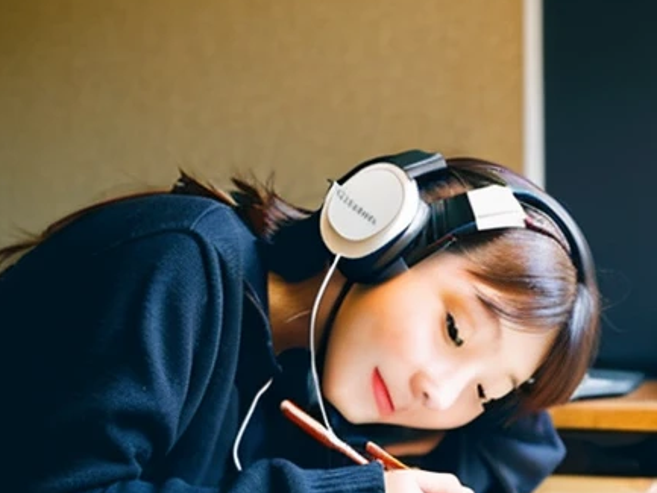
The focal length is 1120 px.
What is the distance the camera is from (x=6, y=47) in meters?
2.56

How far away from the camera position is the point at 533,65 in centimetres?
210

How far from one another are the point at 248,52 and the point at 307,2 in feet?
0.53

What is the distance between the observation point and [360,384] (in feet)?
3.70

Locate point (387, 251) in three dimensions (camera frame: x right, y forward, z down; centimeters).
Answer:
(6, 109, 0)

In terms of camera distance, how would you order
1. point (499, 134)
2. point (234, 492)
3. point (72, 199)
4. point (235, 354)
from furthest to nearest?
1. point (72, 199)
2. point (499, 134)
3. point (235, 354)
4. point (234, 492)

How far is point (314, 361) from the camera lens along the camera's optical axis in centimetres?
117

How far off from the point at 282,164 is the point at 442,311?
1.23 metres

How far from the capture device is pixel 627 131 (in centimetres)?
206

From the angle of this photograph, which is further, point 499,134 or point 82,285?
point 499,134

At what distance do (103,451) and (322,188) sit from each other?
135 cm

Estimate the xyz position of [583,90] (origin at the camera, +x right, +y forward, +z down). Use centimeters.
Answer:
(48, 210, -30)

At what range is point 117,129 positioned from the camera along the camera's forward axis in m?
2.45

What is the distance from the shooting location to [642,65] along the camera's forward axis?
2054 millimetres

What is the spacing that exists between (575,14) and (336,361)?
1.20m

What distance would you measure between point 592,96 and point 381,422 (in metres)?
1.08

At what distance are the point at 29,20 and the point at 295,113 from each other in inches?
25.8

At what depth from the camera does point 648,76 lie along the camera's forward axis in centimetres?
205

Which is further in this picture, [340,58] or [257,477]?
[340,58]

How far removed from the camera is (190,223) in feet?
3.55

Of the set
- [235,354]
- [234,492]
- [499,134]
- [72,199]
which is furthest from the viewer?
[72,199]

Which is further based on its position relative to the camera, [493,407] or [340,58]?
[340,58]

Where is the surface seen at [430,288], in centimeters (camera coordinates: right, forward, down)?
(10, 111, 4)
